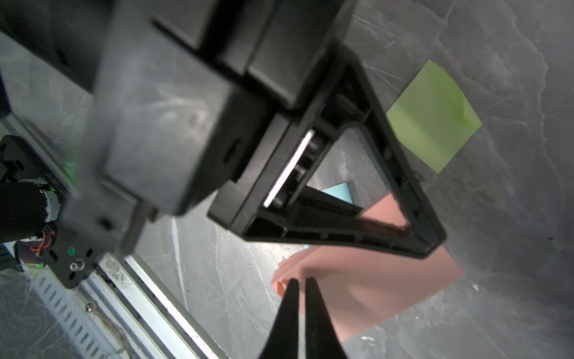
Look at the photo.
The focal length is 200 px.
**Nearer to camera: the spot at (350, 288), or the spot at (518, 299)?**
the spot at (350, 288)

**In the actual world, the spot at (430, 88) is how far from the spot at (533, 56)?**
92mm

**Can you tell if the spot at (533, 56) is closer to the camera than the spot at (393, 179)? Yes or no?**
no

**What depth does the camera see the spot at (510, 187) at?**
186mm

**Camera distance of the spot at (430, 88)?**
197mm

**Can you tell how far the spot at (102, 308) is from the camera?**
248mm

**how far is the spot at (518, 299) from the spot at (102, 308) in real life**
451mm

